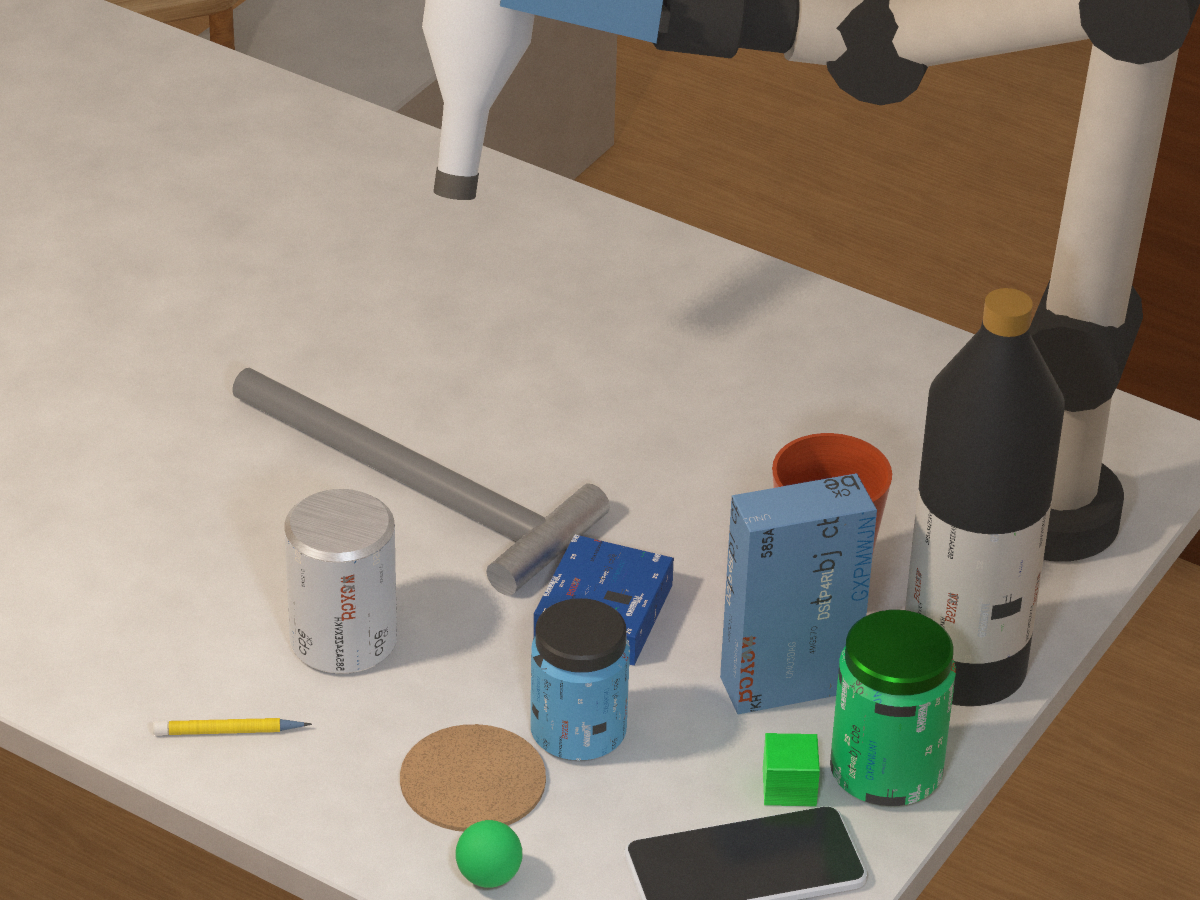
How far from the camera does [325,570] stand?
2.232 meters

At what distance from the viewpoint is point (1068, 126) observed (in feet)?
14.718

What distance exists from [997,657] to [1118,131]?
1.187ft

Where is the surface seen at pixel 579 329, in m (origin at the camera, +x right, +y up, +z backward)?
(-0.016, 0.093, -2.601)

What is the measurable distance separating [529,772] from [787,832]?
17.7 cm

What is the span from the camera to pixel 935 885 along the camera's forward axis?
341.6 cm

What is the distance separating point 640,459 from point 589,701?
0.328 m

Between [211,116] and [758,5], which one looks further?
[211,116]

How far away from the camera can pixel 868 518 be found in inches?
86.33

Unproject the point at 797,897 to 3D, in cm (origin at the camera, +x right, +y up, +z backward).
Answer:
(12.6, -28.5, -214.2)

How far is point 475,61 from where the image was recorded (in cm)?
229.7

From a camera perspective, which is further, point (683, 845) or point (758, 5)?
point (758, 5)

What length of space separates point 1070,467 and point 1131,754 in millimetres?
1261

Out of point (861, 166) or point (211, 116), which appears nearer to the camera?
point (211, 116)

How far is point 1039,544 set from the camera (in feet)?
7.277

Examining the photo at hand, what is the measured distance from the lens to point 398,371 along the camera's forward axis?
2555 mm

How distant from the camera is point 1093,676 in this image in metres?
3.660
